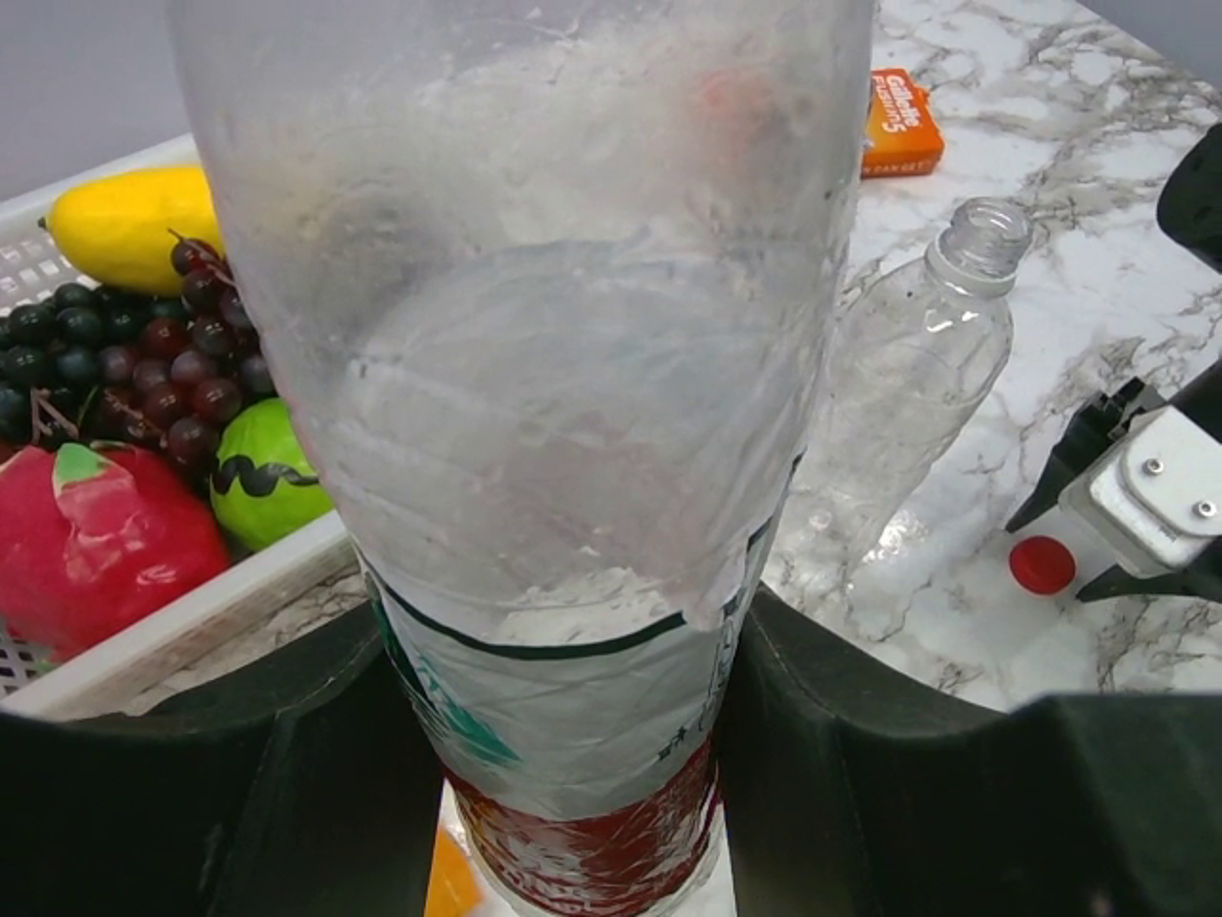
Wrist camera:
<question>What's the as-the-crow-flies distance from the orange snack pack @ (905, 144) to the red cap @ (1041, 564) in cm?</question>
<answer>about 33.5 centimetres</answer>
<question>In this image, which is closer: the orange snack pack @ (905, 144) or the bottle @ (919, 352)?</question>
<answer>the bottle</answer>
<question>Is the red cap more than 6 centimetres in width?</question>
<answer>no</answer>
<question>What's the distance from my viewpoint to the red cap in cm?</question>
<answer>about 40.8 centimetres</answer>
